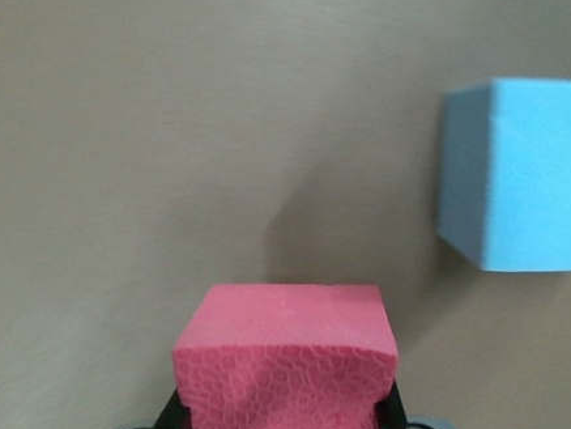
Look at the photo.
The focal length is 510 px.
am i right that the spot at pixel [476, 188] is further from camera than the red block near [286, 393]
yep
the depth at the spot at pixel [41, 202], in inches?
roughly 9 inches
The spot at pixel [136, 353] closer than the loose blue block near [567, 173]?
nope
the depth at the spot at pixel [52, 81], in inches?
roughly 8 inches
